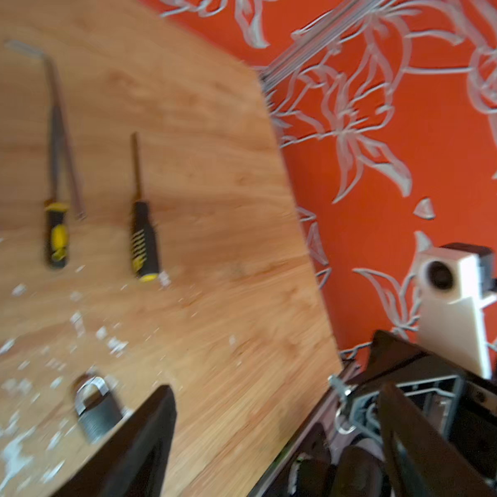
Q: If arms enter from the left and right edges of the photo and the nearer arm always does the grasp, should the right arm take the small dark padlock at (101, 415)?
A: no
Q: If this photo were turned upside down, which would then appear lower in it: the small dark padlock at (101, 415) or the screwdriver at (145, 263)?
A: the screwdriver
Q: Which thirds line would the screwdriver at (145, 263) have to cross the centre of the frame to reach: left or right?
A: right
